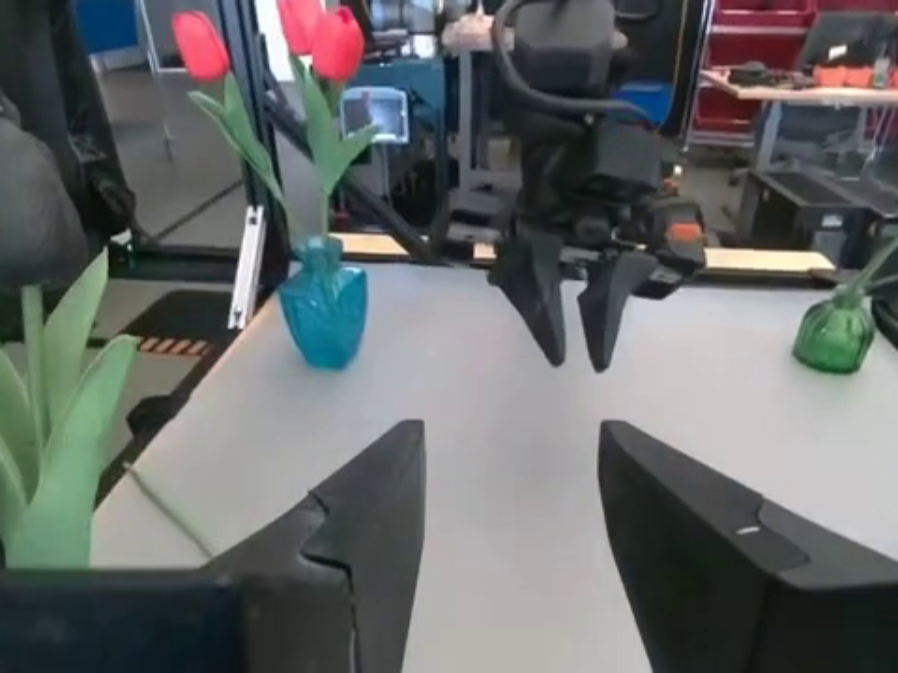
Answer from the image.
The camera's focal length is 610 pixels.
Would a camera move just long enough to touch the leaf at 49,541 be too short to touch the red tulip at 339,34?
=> yes
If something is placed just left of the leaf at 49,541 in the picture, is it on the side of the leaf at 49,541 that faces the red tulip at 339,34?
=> no
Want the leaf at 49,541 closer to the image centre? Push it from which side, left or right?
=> left
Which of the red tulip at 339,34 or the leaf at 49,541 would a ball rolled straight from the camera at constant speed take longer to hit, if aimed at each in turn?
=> the red tulip
